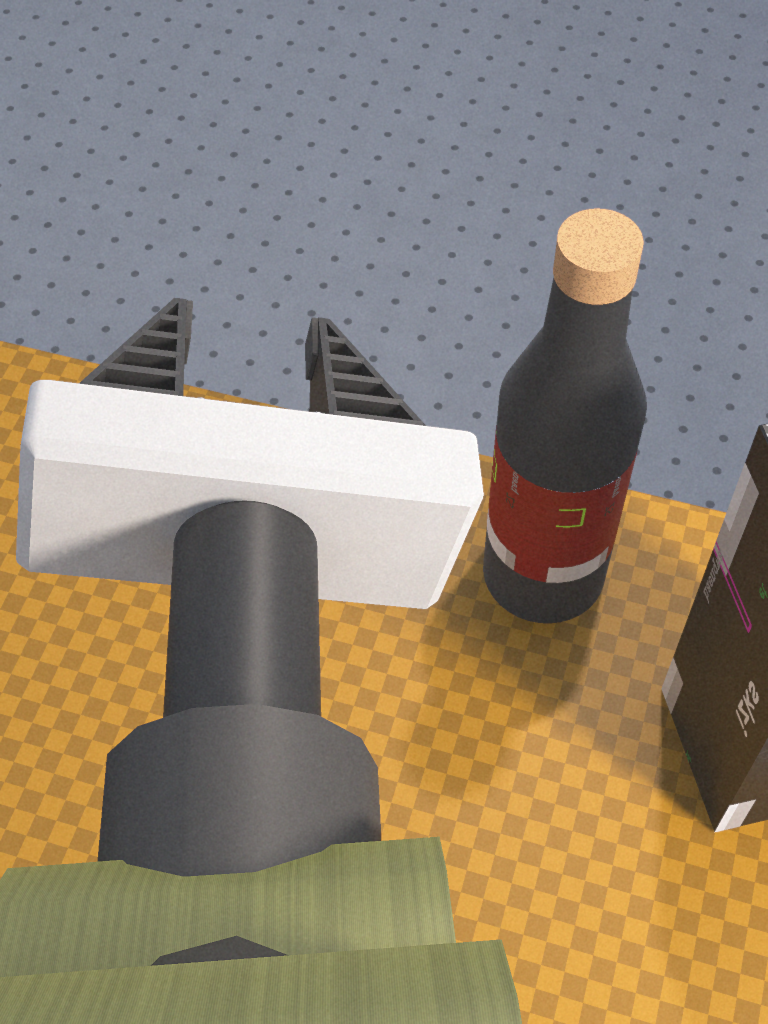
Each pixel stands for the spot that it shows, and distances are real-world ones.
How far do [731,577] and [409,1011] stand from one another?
1.126 feet

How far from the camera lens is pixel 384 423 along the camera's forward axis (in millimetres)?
396

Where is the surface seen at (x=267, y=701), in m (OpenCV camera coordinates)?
(-0.029, 0.047, 0.339)

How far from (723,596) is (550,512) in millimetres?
83

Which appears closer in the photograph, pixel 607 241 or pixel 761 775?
pixel 607 241

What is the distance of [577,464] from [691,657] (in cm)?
10.6

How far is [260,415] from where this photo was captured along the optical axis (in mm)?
387

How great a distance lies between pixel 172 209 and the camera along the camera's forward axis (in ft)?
6.791

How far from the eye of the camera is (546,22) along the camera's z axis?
2.289 m

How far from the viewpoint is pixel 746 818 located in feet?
1.956

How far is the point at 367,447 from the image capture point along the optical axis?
1.274 feet

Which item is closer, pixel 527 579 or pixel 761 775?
pixel 761 775

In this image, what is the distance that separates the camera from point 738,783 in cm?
55.8

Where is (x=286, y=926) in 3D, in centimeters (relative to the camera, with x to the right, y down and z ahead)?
(-2.0, 8.4, 27.8)

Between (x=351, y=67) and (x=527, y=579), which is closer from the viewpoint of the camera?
(x=527, y=579)

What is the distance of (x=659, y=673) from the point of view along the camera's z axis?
0.645 m

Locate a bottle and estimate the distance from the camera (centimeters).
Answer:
[568, 430], 53.5 centimeters
